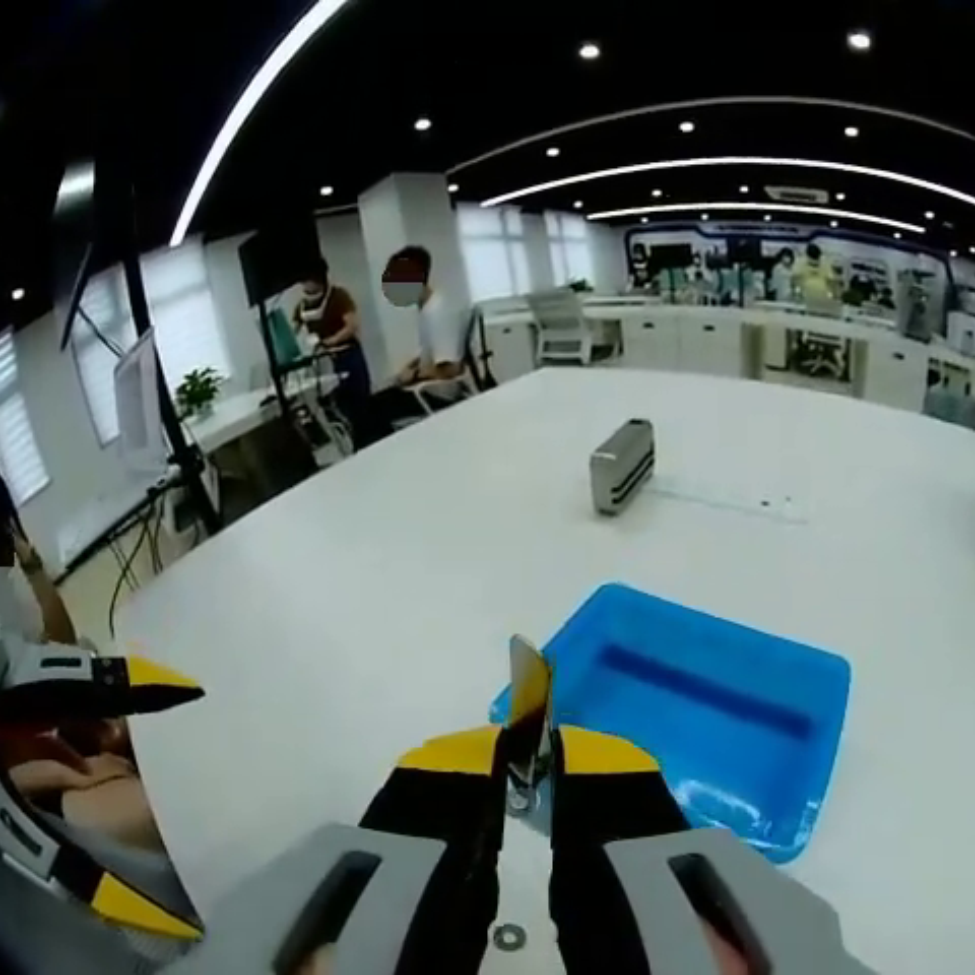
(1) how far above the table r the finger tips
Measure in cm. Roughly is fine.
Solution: Around 12cm.
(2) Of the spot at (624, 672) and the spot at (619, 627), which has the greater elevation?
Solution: The spot at (619, 627).
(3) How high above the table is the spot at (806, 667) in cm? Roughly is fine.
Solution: Around 4cm.
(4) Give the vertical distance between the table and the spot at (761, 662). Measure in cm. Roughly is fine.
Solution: Around 3cm.
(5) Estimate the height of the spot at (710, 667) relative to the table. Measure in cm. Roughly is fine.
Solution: Around 2cm.
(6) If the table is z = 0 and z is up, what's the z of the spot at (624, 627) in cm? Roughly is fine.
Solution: Around 3cm.
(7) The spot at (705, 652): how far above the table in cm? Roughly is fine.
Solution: Around 3cm.
